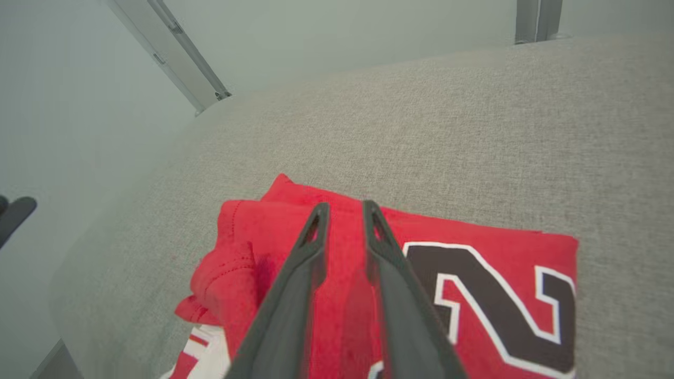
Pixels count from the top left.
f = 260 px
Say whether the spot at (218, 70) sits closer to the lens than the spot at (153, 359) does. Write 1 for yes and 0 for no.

0

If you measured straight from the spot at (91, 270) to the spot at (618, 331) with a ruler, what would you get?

Approximately 48.9 centimetres.

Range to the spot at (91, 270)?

Its depth is about 32.0 centimetres.

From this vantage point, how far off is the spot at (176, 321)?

Roughly 21.1 centimetres from the viewpoint.

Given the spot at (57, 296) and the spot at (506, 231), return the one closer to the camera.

I'd say the spot at (506, 231).

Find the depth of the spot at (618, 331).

That's 10.5 centimetres.

